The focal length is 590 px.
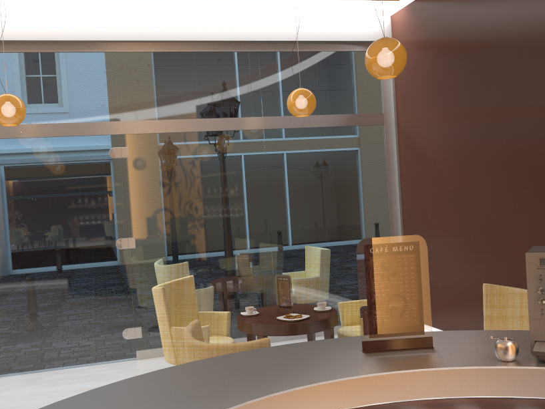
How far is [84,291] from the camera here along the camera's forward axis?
6.32 metres

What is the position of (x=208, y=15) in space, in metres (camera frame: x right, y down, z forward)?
(-0.72, -2.11, 6.67)

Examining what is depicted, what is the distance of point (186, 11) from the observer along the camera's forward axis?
6596mm

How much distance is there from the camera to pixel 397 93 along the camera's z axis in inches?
287

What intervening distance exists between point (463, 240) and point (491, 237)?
1.54ft

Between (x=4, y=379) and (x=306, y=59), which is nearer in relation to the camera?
(x=4, y=379)

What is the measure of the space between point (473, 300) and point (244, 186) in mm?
2756

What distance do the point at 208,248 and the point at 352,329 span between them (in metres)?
2.09

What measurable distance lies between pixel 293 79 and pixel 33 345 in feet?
13.7

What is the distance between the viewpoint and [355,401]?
6.15 ft

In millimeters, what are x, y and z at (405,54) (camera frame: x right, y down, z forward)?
(934, -1058, 4260)

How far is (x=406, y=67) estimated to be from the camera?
23.1 feet

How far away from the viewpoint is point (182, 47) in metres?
6.65

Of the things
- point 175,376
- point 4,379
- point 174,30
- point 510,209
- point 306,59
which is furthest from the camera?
point 306,59

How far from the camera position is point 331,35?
279 inches

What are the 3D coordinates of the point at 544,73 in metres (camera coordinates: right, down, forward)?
(2.17, -1.04, 4.86)

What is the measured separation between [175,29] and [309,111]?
185cm

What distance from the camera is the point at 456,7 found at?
604 centimetres

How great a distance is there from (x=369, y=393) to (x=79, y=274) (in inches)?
198

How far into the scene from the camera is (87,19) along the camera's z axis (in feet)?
20.6

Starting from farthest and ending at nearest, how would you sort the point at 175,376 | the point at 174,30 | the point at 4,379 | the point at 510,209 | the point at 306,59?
the point at 306,59 > the point at 174,30 > the point at 4,379 > the point at 510,209 > the point at 175,376

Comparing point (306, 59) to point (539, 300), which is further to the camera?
point (306, 59)

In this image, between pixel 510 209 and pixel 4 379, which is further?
pixel 4 379
